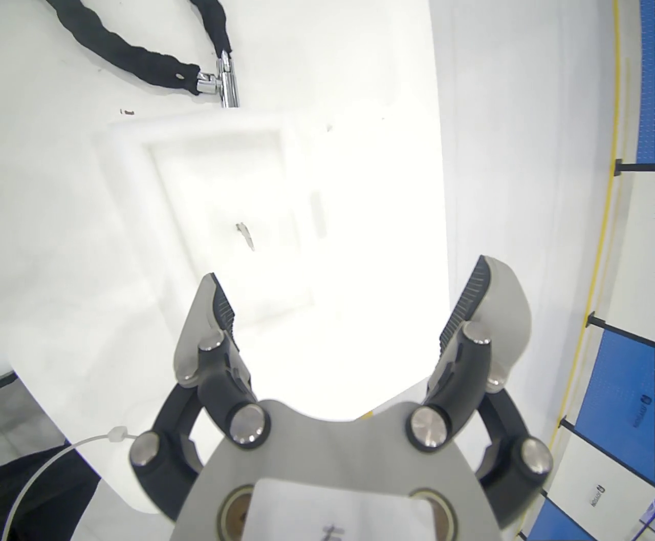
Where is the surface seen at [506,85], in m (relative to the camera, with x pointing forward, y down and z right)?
(1.197, -0.876, 0.857)

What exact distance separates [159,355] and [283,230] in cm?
21.1

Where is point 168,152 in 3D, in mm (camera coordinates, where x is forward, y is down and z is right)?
(237, -107, -168)

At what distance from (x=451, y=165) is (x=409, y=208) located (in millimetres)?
990

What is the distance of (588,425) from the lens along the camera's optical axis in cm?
240.4

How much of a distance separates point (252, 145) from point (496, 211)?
1.505 metres

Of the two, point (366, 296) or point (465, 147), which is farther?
point (465, 147)

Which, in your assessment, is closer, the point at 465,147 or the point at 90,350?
the point at 90,350

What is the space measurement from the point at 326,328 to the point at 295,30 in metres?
0.376

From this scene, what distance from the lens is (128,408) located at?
27.7 cm

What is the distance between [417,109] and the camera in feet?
1.129

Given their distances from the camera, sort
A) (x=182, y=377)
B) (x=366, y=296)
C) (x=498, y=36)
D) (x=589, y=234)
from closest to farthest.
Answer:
(x=182, y=377) → (x=366, y=296) → (x=498, y=36) → (x=589, y=234)

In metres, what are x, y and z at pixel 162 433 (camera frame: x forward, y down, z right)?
(0.067, 0.051, -0.051)

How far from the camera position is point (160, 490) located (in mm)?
57

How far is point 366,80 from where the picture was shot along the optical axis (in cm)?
30.8

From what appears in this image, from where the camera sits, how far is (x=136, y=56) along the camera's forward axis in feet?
0.649

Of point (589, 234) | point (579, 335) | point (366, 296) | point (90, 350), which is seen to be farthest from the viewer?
point (579, 335)

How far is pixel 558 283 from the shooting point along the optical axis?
183.5cm

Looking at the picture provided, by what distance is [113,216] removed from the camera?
0.233 metres

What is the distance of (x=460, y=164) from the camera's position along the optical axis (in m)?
1.203

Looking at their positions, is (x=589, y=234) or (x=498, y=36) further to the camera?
(x=589, y=234)

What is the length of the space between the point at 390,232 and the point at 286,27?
0.283 meters

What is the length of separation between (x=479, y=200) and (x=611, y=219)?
1642 millimetres
